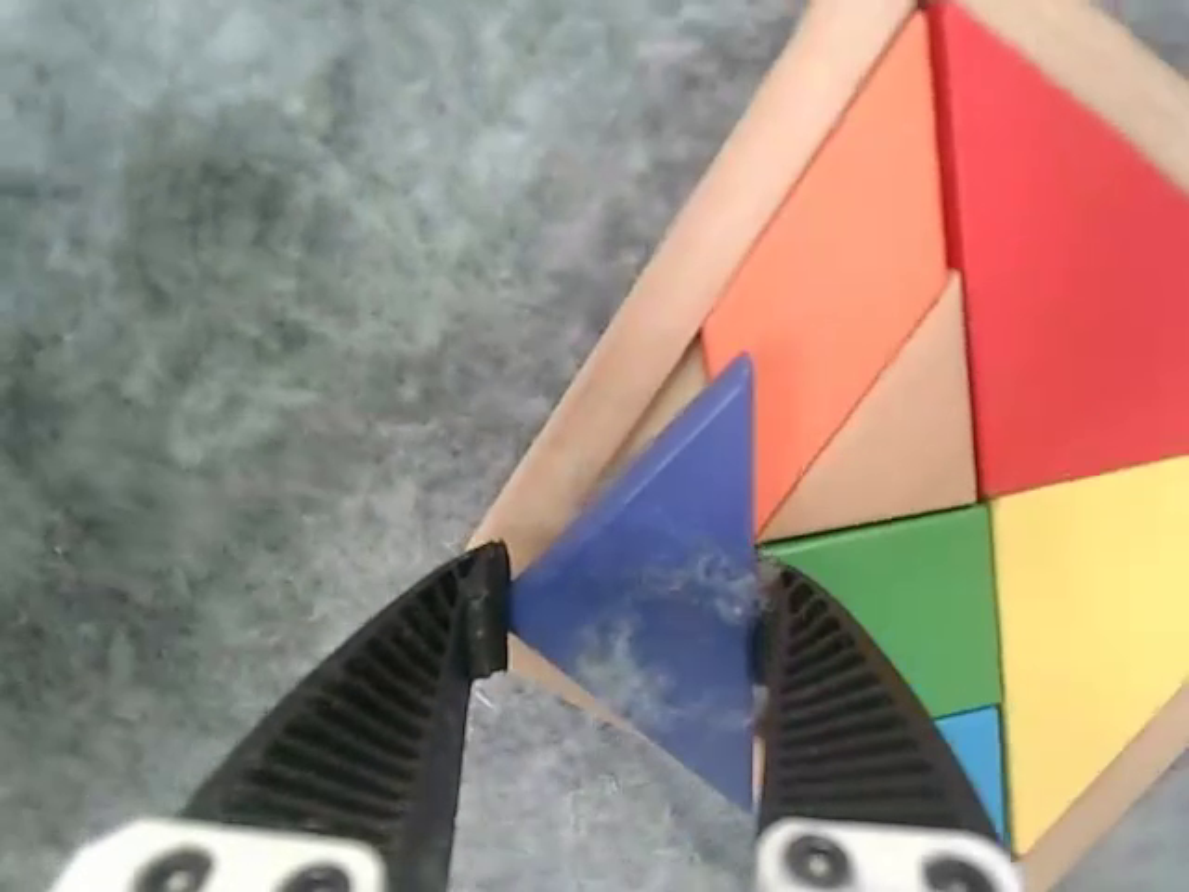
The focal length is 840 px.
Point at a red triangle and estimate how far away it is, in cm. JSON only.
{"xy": [1080, 281], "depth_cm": 12.2}
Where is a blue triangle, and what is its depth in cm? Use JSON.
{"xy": [658, 523], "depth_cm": 11.3}
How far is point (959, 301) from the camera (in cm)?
12.2
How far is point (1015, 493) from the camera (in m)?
0.130
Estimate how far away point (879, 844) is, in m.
0.076
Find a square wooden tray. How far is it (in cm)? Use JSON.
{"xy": [632, 354], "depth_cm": 12.7}
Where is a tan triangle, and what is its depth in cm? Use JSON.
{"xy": [892, 446], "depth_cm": 12.8}
